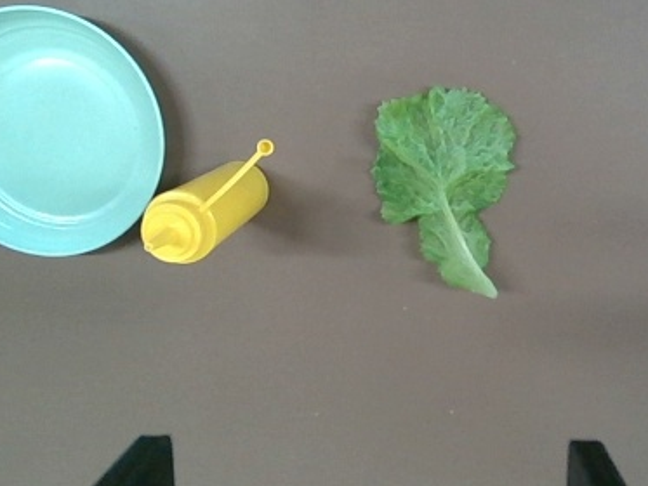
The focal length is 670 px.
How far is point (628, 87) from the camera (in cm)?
53.1
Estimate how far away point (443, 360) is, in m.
0.58
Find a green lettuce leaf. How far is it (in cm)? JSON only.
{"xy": [445, 165], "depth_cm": 53.0}
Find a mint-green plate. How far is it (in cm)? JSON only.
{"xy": [35, 131], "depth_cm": 54.6}
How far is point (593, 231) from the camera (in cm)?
55.7
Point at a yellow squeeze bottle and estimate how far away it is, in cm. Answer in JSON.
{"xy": [207, 212], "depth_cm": 41.8}
